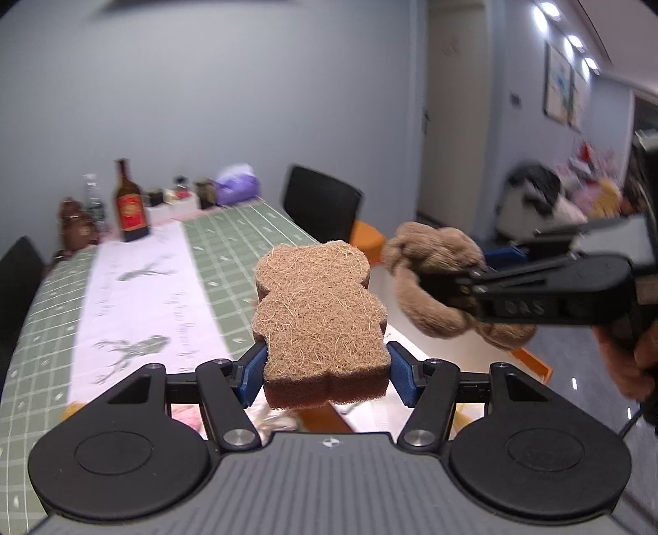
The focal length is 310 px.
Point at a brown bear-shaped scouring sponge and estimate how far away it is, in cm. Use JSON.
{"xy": [320, 317], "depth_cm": 15.5}
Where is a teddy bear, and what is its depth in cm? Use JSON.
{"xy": [439, 248], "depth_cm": 21.2}
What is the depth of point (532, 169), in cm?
202.9
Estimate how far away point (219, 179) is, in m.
0.998
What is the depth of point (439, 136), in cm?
237.5
